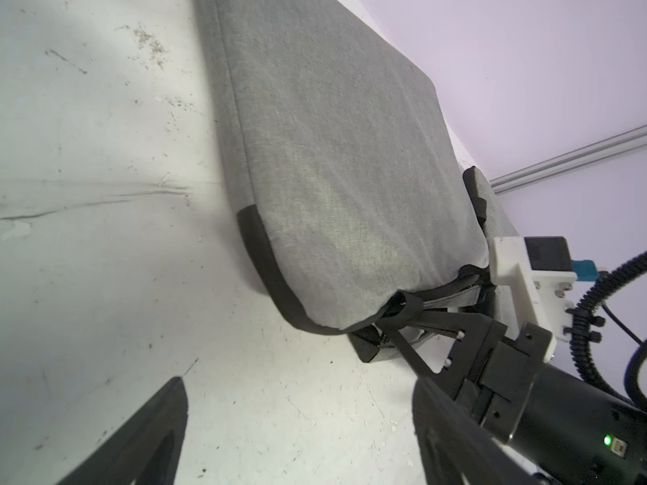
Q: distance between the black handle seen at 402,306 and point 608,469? It comes to 13.0 cm.
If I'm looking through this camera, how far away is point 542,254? Around 22.4 cm.
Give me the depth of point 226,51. About 17.7 cm.
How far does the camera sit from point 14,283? Estimated at 10.3 cm.
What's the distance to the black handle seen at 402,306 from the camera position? About 21.5 cm from the camera.
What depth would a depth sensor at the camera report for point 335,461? I'd estimate 19.4 cm.
